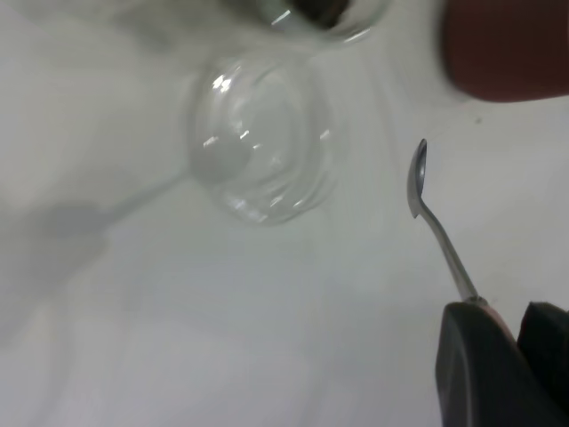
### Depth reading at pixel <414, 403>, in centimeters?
43.5

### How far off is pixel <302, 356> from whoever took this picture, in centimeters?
32.8

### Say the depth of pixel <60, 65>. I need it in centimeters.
20.9

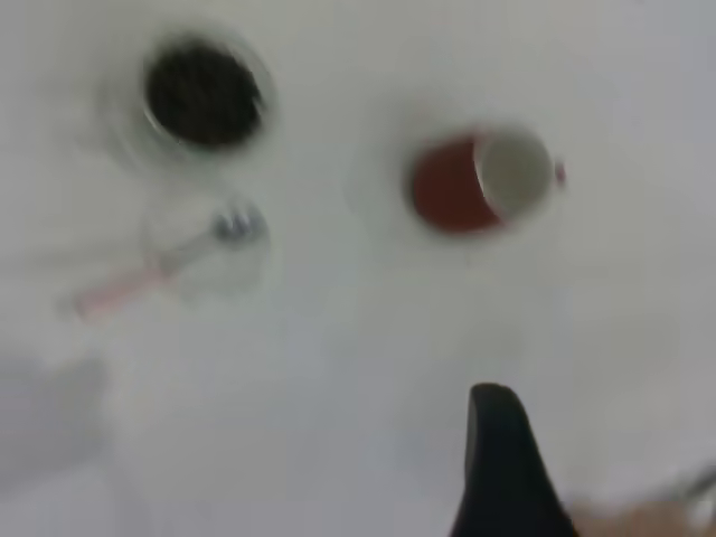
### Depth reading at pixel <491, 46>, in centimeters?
64.2

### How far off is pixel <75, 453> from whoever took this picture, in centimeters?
43.3

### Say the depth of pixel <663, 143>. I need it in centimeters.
75.1

